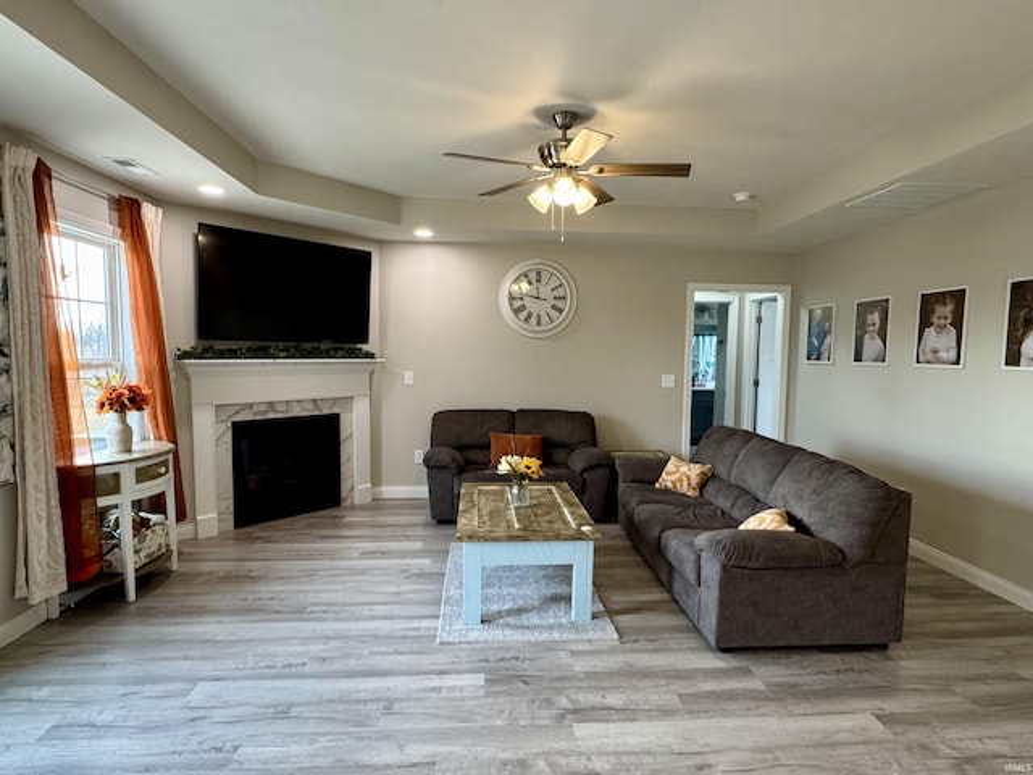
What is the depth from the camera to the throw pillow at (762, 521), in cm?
274.6
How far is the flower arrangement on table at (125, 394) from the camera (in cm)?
300.6
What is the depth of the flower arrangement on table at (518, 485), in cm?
324.6
